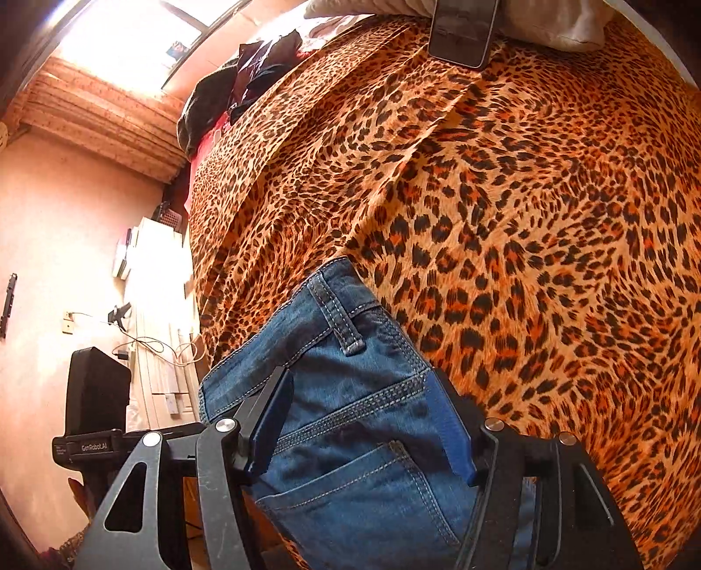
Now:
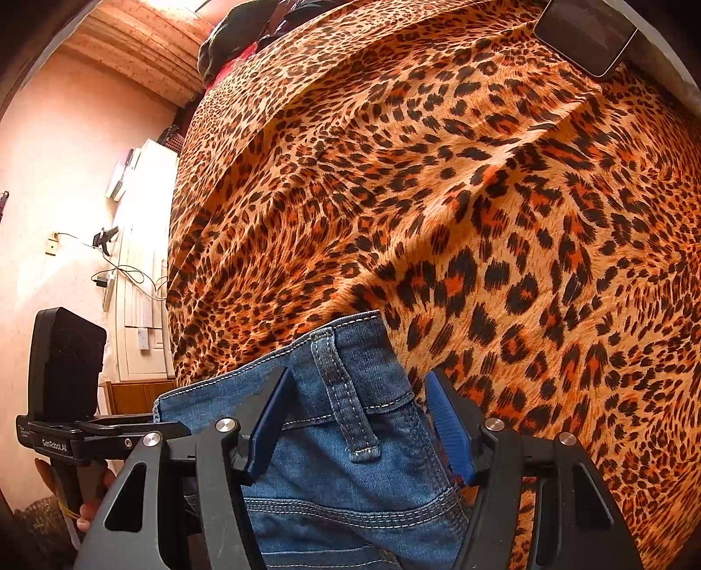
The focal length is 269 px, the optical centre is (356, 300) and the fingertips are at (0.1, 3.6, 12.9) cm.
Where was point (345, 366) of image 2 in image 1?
[331, 289]
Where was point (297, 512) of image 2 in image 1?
[319, 433]
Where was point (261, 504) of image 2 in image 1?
[290, 439]
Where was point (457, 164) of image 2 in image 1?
[383, 168]
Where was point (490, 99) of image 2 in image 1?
[398, 119]
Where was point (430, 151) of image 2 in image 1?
[366, 166]
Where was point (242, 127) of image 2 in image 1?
[239, 184]
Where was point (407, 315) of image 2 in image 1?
[371, 266]
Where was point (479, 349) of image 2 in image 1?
[422, 271]
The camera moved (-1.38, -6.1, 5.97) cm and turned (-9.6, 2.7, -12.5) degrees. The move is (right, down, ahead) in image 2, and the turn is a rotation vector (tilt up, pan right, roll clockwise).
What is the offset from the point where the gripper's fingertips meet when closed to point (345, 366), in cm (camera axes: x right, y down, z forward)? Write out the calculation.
Match in image 1: (331, 289)
Lens distortion: small
With the camera's turn undone = (331, 289) rotated by (9.6, -2.7, 12.5) degrees = (326, 237)
Parallax in y = 237 - 366 = -129 px
Pixels from centre = 237 - 300 = -63 px
Depth = (focal length * move down - pixels from centre * move ahead) / parallax = (269 * (-6.1) - (-63) * 5.97) / (-129) = (-1640.9 - (-376.11)) / (-129) = -1264.79 / (-129) = 9.8 cm
Right of the camera = (x - centre x) * depth / focal length = (345 - 356) * 9.8 / 269 = -0.4 cm
Down from the camera = (y - centre y) * depth / focal length = (366 - 300) * 9.8 / 269 = 2.4 cm
Offset = (right, down, depth) - fingertips = (-0.4, 2.4, 9.8) - (0.1, 3.6, 12.9) = (-0.5, -1.2, -3.1) cm
If I closed now, would that point be between the fingertips? no
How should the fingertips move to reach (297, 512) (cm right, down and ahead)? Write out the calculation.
Match in image 1: (319, 433)
Lens distortion: too large to triangulate
Depth by eye: about 11.4 cm
Right of the camera: about -3.3 cm
Down from the camera: about 11.9 cm
Offset = (right, down, depth) - fingertips = (-3.3, 11.9, 11.4) - (0.1, 3.6, 12.9) = (-3.4, 8.3, -1.5) cm
If I closed now, would that point be between the fingertips? no
